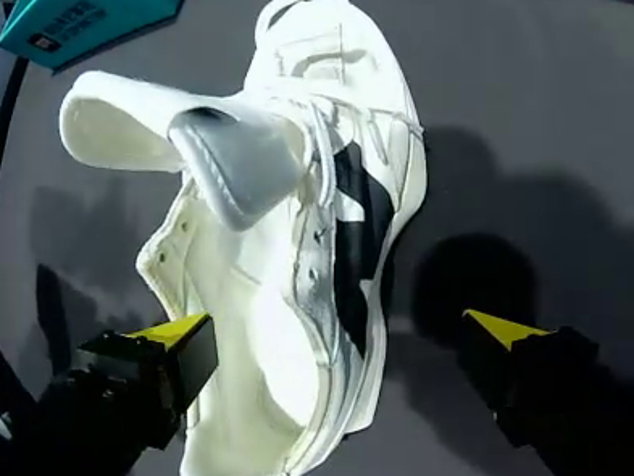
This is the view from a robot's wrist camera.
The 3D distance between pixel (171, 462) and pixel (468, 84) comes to 0.43 m.
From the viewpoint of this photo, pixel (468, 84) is 0.19 m away.
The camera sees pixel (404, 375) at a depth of 0.20 m.
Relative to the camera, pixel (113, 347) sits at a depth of 0.07 m.
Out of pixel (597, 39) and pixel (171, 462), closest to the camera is pixel (597, 39).
